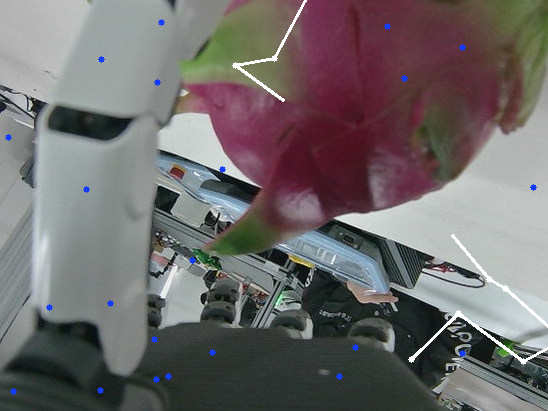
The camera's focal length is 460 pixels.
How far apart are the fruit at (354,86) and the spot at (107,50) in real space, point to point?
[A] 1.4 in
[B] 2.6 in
B
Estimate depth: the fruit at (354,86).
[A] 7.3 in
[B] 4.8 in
B
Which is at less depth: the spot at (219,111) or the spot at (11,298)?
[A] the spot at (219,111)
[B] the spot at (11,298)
A
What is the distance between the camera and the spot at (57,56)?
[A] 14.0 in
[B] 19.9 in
B
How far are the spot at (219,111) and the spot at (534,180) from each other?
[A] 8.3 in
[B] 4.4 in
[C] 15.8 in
A
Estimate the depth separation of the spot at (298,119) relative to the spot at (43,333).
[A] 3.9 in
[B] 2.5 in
B
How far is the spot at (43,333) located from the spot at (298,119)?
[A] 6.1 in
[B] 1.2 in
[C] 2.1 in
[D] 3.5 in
D
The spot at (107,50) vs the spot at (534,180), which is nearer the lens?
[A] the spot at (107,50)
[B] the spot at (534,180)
A
